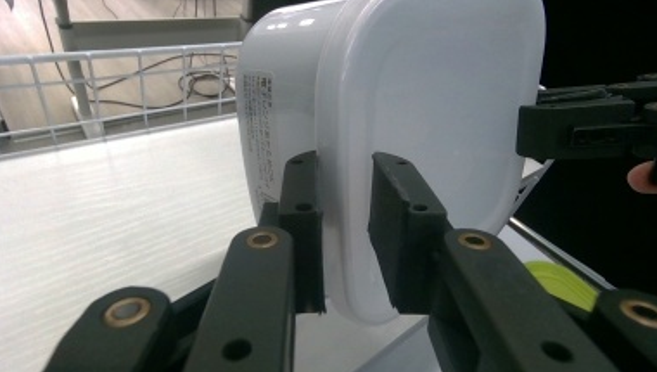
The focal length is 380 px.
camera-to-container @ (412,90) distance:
13.9 centimetres.
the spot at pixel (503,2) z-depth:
14.6 centimetres.
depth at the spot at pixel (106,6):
218.8 centimetres.
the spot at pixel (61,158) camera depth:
21.2 centimetres.
